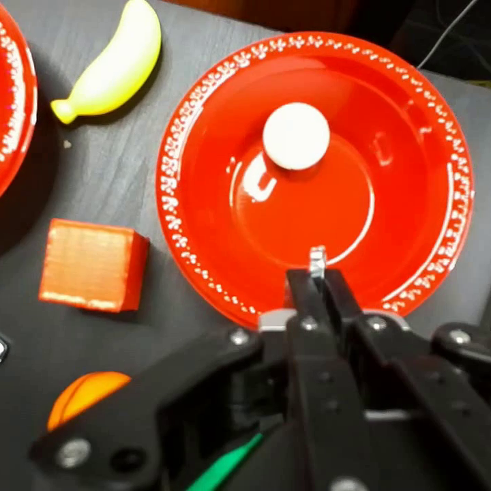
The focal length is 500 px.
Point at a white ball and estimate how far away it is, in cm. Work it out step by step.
Location: (296, 135)
Opposite edges: (296, 102), (296, 170)
Size in pixels = 170 - 102 = 68 px
Real size ≈ 4.2 cm
Depth = focal length × real size / size in pixels = 500 × 4.2 / 68 = 30.9 cm
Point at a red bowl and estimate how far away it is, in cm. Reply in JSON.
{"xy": [395, 198], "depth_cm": 31.4}
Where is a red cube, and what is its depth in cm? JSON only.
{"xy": [87, 266], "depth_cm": 28.2}
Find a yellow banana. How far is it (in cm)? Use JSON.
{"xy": [114, 69], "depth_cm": 31.9}
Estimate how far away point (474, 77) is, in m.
1.158
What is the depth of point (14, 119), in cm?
28.9
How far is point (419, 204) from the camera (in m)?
0.296
